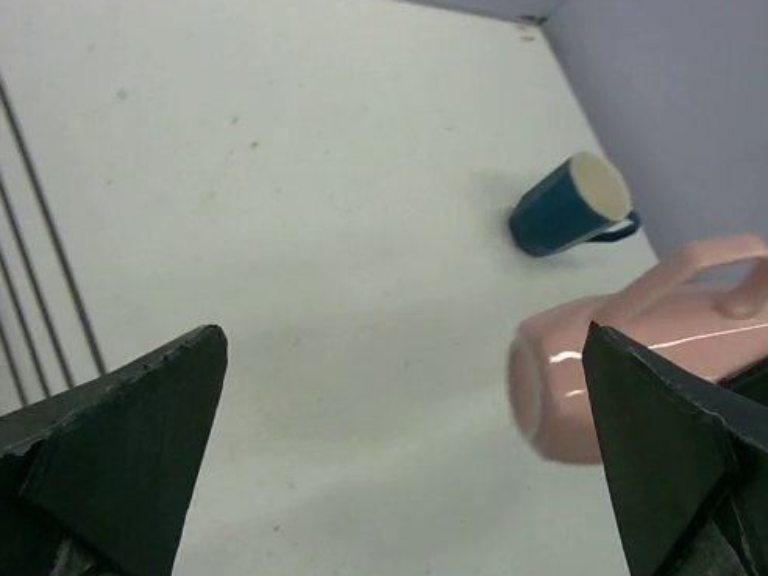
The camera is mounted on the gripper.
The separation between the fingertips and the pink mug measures 16.4 centimeters.
